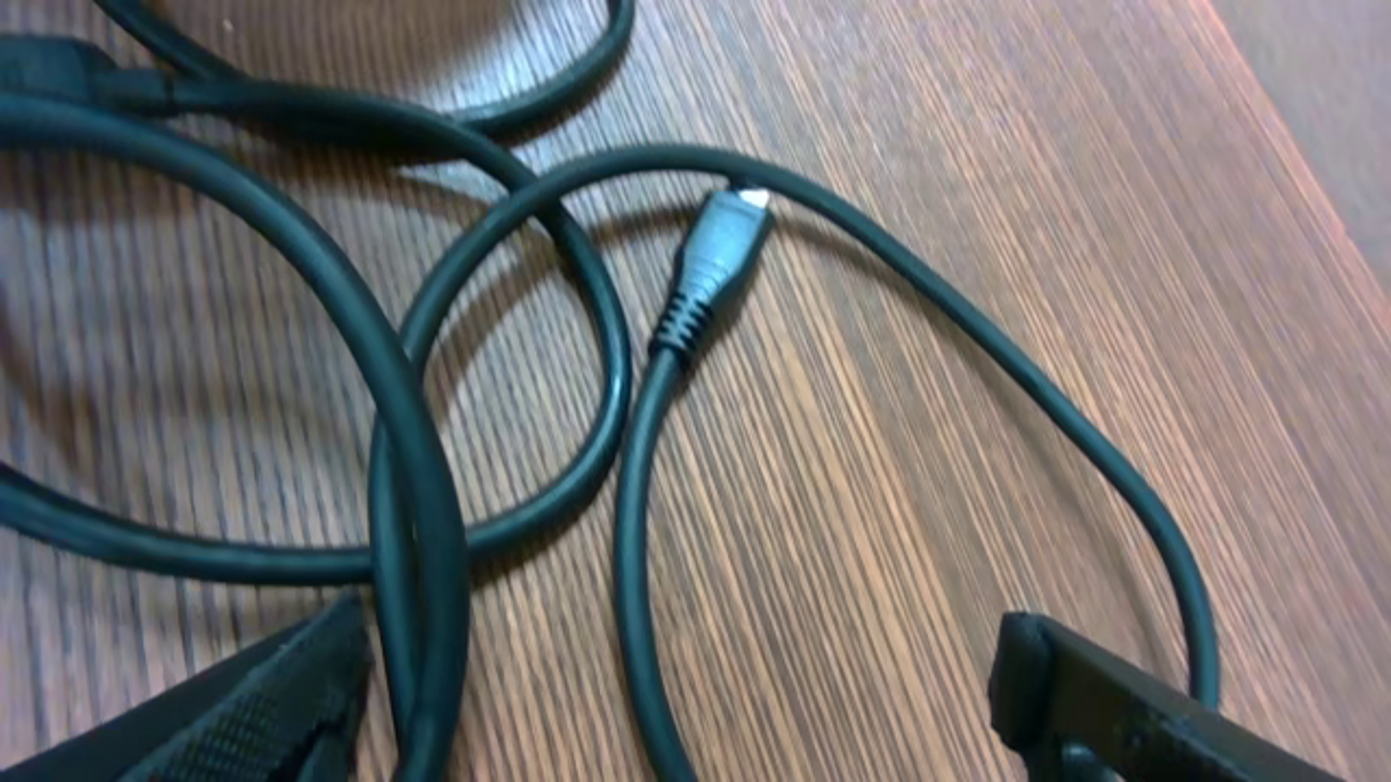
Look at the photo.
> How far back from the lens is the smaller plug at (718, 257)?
Somewhere near 13.5 centimetres.
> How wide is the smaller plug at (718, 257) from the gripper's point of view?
1.5 centimetres wide.
